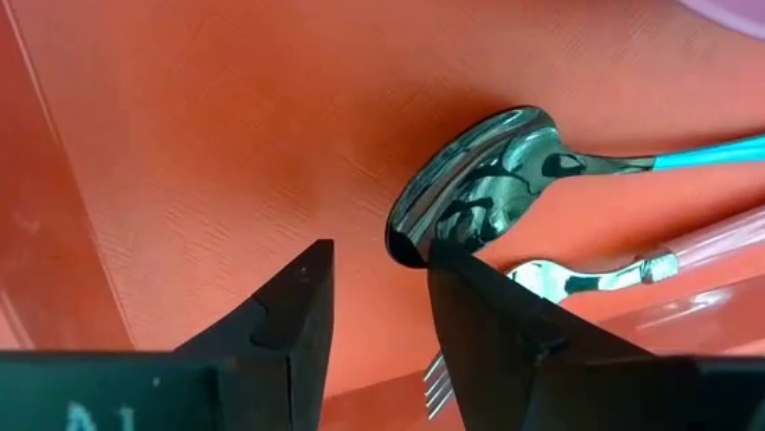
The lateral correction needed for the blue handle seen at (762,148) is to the right.
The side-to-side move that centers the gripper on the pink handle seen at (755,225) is 14cm right.
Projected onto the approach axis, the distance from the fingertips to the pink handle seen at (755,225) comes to 5cm.
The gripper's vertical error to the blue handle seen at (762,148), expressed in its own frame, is 2cm up.
